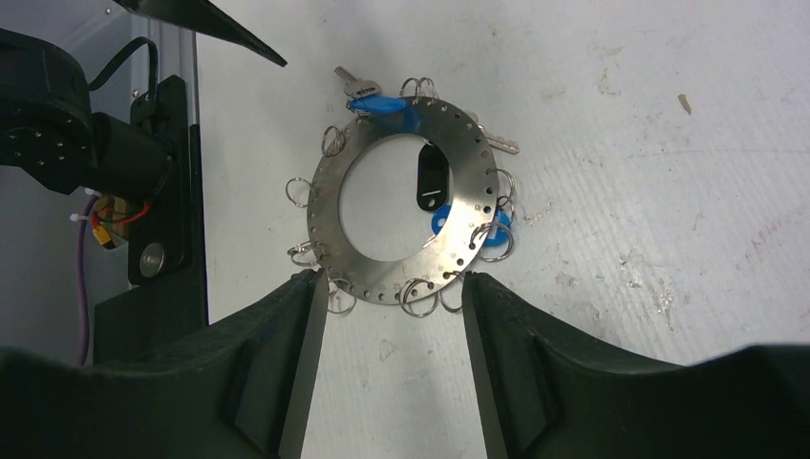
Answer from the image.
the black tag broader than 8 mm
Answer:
Yep.
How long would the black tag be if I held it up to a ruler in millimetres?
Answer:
44
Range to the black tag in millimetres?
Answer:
266
